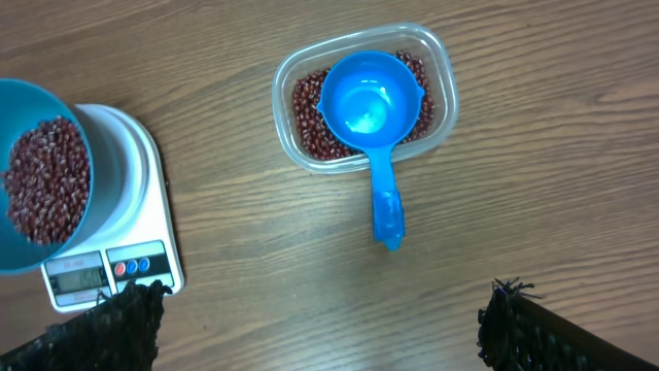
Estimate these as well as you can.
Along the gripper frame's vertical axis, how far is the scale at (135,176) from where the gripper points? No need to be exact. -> It's 7cm down in the gripper's frame.
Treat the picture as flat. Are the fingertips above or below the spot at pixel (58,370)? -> In the picture, the fingertips are above the spot at pixel (58,370).
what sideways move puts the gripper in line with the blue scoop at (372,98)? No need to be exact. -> I'd say 4cm to the right.
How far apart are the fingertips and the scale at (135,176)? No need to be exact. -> That's about 32cm.
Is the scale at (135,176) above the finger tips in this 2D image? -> Yes.
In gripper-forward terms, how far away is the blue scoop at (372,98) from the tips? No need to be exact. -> It's 26cm.
